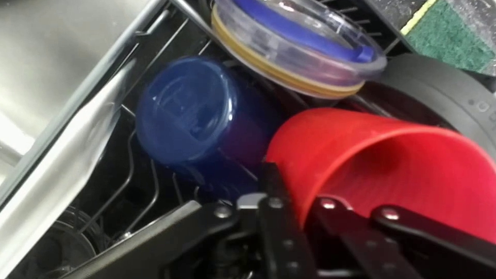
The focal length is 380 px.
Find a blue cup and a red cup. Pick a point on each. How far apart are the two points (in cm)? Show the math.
Blue cup: at (209, 121), depth ~ 17.8 cm
Red cup: at (365, 159), depth ~ 19.6 cm
Gap across the image ~ 8.3 cm
Depth gap = 19.6 - 17.8 = 1.8 cm
Total distance = sqrt(gap across the image**2 + depth gap**2) = sqrt(8.3**2 + 1.8**2) = 8.5 cm
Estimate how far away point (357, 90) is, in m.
0.162
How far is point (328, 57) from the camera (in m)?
0.144
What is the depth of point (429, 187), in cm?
17.0
